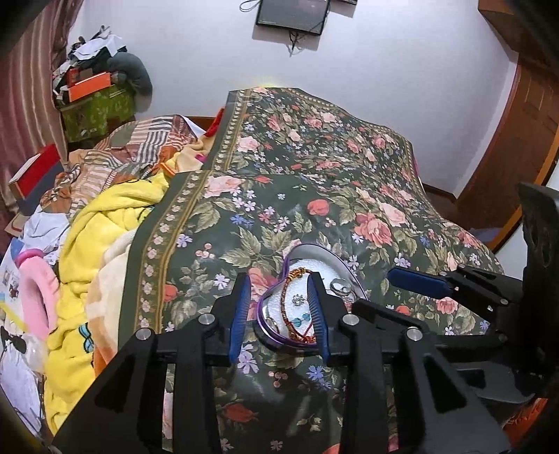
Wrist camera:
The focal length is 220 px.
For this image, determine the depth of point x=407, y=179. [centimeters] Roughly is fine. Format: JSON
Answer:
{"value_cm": 65}
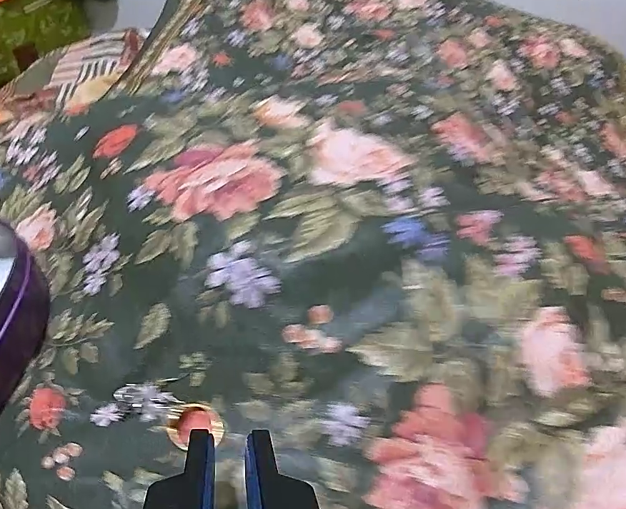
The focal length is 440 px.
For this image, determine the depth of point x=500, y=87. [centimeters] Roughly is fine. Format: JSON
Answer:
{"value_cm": 48}
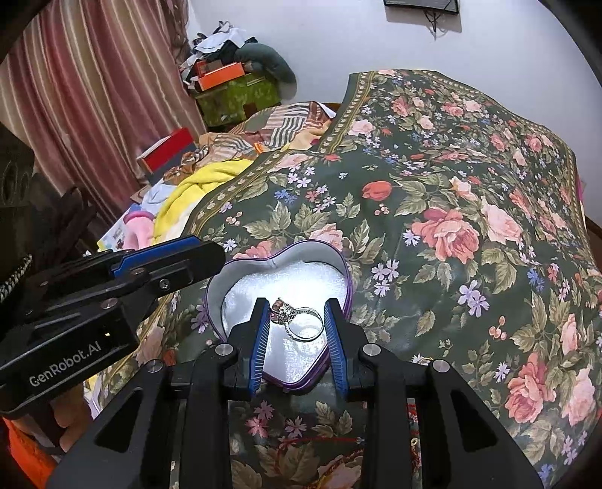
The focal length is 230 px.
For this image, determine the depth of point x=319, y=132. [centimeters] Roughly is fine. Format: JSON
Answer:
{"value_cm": 52}
